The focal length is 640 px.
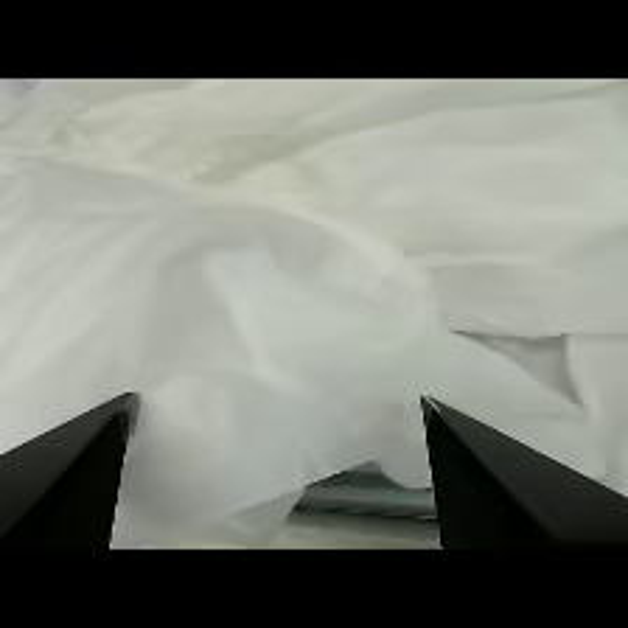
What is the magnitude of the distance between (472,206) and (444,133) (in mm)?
32

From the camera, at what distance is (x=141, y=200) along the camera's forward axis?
0.303 m

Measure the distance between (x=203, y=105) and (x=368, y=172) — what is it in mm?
83

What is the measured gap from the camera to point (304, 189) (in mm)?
287

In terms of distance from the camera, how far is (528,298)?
26.5cm

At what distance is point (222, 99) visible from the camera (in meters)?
0.290

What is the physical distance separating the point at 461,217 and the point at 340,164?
0.057 metres

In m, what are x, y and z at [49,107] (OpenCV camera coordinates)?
(-0.109, -0.117, 0.313)

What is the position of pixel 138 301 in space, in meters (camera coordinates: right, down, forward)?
(-0.062, -0.022, 0.298)

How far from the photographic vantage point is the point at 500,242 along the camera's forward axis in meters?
0.262

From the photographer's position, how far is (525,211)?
25.6 cm

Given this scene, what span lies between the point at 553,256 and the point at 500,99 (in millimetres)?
65

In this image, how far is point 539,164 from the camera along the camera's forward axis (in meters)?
0.253

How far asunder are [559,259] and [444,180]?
56mm

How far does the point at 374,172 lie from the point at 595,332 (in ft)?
0.369

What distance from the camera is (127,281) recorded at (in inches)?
11.79

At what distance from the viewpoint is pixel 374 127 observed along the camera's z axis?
0.900 feet

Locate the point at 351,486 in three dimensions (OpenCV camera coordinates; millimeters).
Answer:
(40, 69, 321)
